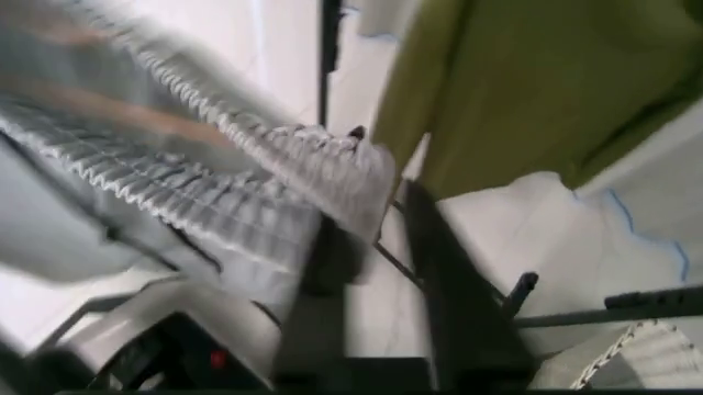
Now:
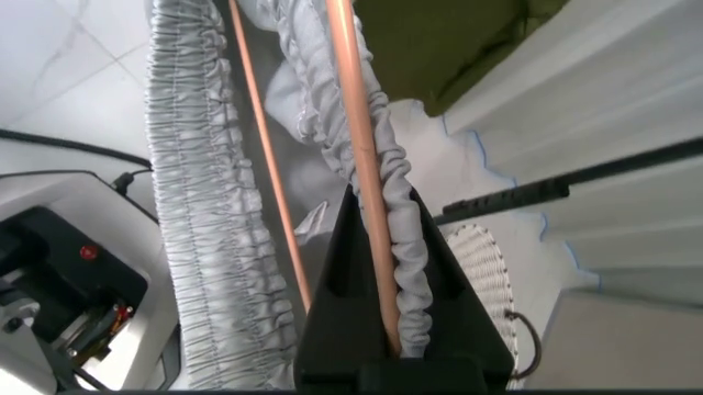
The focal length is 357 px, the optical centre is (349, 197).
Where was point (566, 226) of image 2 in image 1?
out of view
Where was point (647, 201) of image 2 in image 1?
out of view
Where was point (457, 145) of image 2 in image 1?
[592, 209]
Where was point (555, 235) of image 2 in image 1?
out of view
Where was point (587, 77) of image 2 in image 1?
out of view
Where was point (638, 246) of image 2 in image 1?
out of view
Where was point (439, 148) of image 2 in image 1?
[570, 215]
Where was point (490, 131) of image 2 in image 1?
[634, 189]
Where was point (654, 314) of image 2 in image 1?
out of view
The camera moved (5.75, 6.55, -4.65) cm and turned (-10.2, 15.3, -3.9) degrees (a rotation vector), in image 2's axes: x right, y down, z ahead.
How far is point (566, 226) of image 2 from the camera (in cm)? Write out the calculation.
Same point in image 1: out of view, so can't triangulate
Estimated depth: about 146.9 cm
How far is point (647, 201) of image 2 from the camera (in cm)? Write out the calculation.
Same point in image 1: out of view, so can't triangulate
Estimated depth: about 118.2 cm
